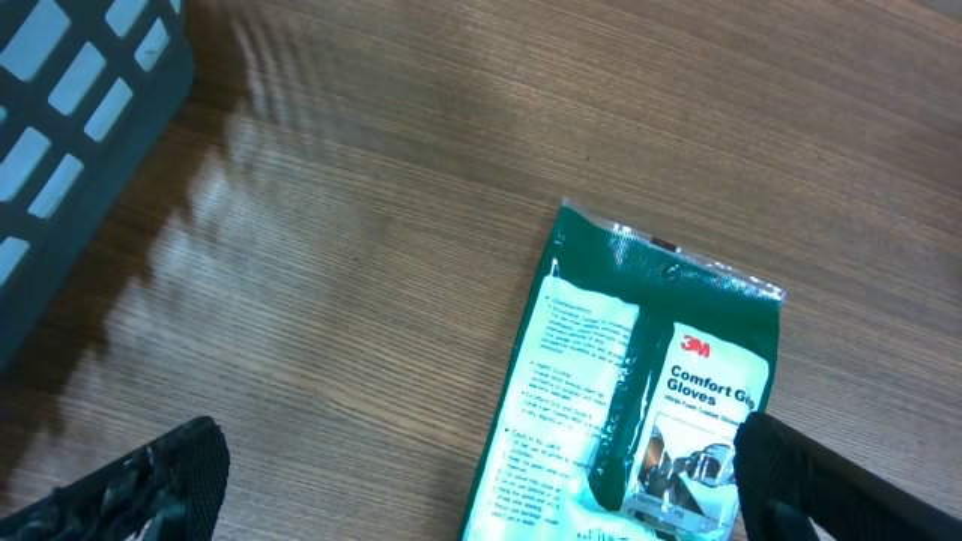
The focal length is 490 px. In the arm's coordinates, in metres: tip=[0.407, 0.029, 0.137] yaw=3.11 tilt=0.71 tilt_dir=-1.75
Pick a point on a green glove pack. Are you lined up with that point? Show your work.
Green glove pack: at (642, 367)
Where the gripper would land, going straight down: (441, 412)
Gap right in the image ~ 0.097 m
Gap up in the image ~ 0.023 m
Image right, in the arm's axes = (cos(yaw), sin(yaw)) = (cos(3.11), sin(3.11)) = (-1.000, 0.032)
Image up, in the arm's axes = (-sin(yaw), cos(yaw)) = (-0.032, -1.000)
Move = gap right * image right + gap up * image up = 0.097 * (-1.000, 0.032) + 0.023 * (-0.032, -1.000) = (-0.098, -0.020) m
Goal = tip + move = (0.407, 0.029) + (-0.098, -0.020) = (0.309, 0.009) m
Length of the move = sqrt((-0.098)**2 + (-0.020)**2) = 0.100 m
Lined up (within 0.02 m)? 0.100 >= 0.02, so no
